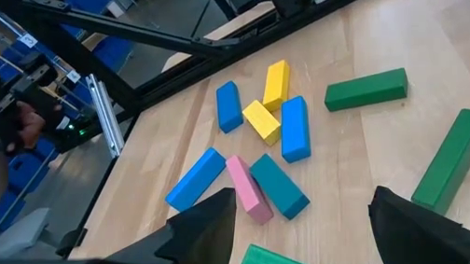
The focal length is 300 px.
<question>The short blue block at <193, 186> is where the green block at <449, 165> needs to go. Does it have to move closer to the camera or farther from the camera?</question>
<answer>Farther</answer>
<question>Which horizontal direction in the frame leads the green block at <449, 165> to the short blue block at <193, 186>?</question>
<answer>Left</answer>
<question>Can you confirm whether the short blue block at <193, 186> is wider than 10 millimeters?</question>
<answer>Yes</answer>
